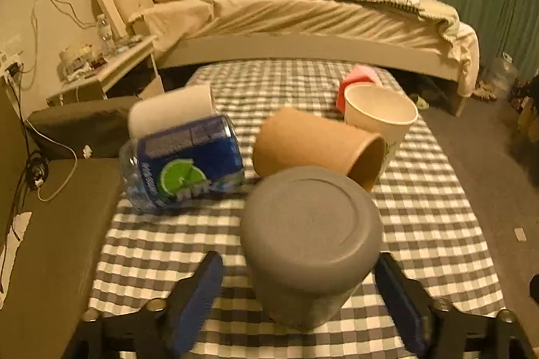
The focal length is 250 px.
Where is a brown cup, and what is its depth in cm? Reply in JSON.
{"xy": [292, 137], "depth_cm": 18.2}
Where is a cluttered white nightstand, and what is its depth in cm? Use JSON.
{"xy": [103, 83], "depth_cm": 62.6}
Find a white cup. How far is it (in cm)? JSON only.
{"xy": [378, 109], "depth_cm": 22.7}
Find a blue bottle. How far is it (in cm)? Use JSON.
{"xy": [172, 167], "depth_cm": 18.4}
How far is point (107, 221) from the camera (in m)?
0.455
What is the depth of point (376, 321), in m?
0.164
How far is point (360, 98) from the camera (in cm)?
22.2
